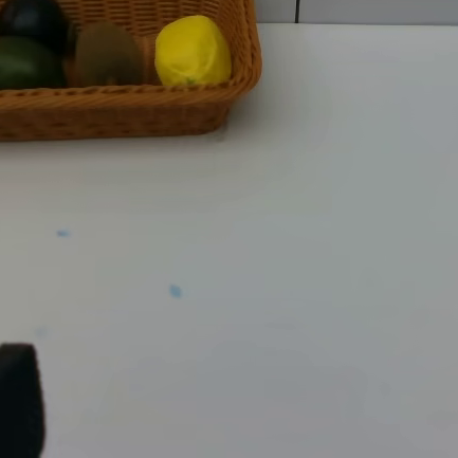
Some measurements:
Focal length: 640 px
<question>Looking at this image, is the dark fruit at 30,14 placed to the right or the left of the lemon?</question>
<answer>left</answer>
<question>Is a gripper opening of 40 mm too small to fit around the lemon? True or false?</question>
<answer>True.</answer>
